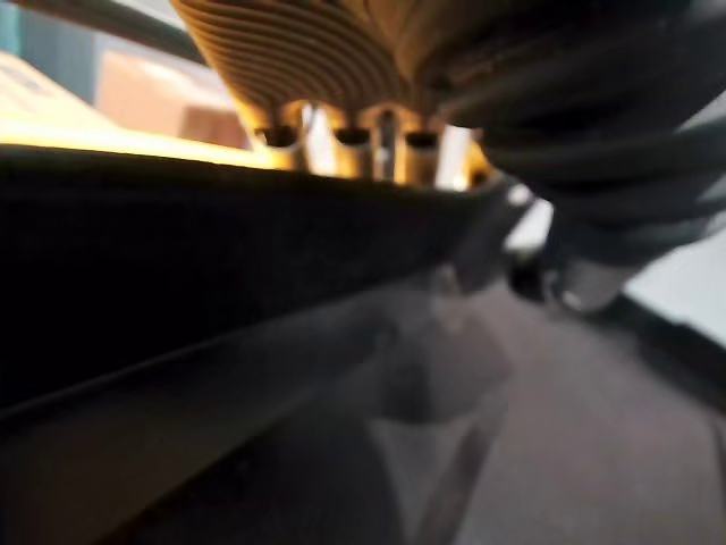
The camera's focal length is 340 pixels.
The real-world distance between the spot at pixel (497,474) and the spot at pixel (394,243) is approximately 6.0 cm.
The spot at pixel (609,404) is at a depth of 10.7 cm.
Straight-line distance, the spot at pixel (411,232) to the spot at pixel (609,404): 8.4 cm.
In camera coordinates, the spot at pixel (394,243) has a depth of 8.6 cm.
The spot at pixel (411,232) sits 8.7 cm from the camera.
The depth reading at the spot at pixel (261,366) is 6.7 cm.
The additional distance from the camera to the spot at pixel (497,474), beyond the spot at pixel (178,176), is 3.8 cm.
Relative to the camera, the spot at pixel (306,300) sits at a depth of 8.0 cm.
